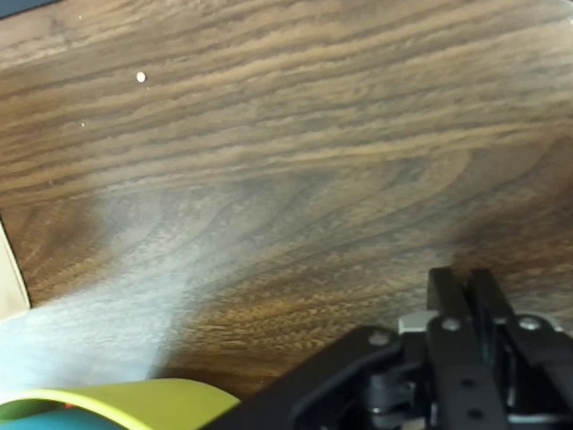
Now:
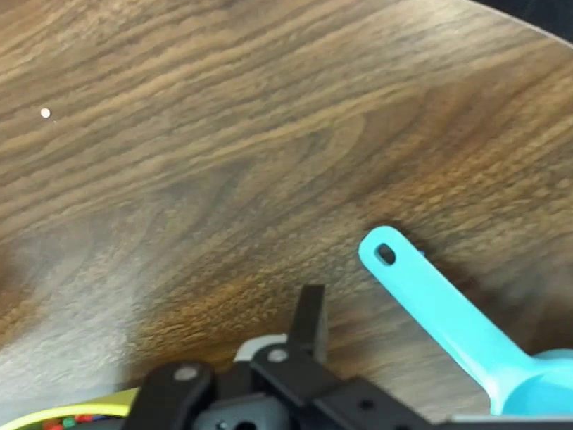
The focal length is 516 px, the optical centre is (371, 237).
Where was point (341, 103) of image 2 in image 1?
[446, 131]
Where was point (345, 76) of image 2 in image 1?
[458, 101]
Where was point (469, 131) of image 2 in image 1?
out of view
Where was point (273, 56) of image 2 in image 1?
[381, 62]
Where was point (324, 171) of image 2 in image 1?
[409, 205]
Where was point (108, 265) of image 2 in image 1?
[168, 246]
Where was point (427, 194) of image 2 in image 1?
[525, 263]
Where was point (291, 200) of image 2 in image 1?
[364, 228]
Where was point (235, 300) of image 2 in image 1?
[282, 318]
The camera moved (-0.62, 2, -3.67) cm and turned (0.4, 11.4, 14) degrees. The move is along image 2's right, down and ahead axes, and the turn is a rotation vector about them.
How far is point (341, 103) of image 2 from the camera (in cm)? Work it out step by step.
Match in image 1: (446, 131)
Lens distortion: small
Corrected for the turn = (446, 131) rotated by (-0.4, -11.4, -14) degrees = (317, 133)
Shift in y = 133 - 103 = 30 px
Pixels from centre = 133 - 237 = -104 px
Depth = (focal length × move down - pixels from centre × move ahead) / shift = (516 × 2 - (-104) × (-3.67)) / 30 = (1032 - 381.68) / 30 = 650.32 / 30 = 21.7 cm
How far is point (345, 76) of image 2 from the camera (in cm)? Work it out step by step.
Match in image 1: (458, 101)
Lens distortion: small
Corrected for the turn = (458, 101) rotated by (-0.4, -11.4, -14) degrees = (321, 101)
Shift in y = 101 - 76 = 25 px
Pixels from centre = 101 - 237 = -136 px
Depth = (focal length × move down - pixels from centre × move ahead) / shift = (516 × 2 - (-136) × (-3.67)) / 25 = (1032 - 499.12) / 25 = 532.88 / 25 = 21.3 cm
